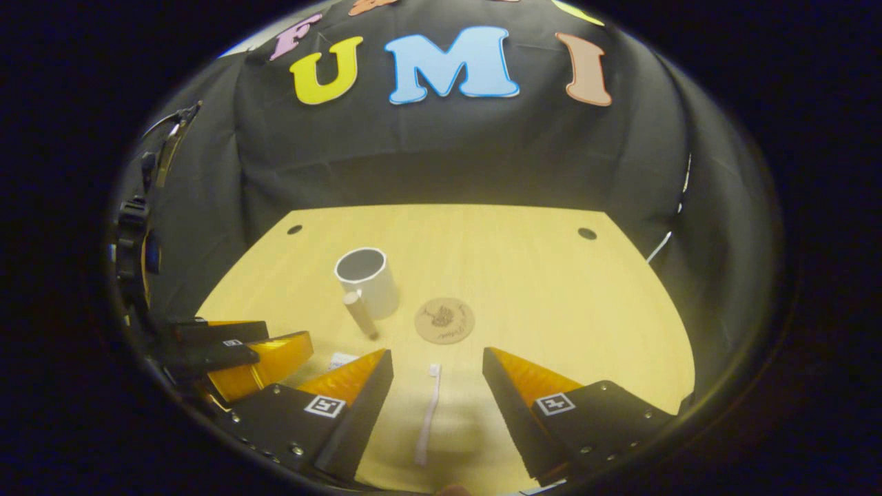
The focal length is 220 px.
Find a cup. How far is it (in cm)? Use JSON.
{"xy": [362, 271], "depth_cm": 30.5}
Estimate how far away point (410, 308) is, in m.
0.311
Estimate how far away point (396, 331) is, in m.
0.276
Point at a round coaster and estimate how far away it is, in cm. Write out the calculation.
Position in the image: (445, 315)
Edge pixels: (415, 321), (474, 321)
Apparent size = 474 − 415 = 59 px
Real size ≈ 8.0 cm
Depth = focal length × real size ÷ apparent size = 220 × 8.0 ÷ 59 = 29.8 cm
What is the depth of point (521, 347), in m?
0.245
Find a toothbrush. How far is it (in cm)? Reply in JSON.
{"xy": [436, 366], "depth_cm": 23.0}
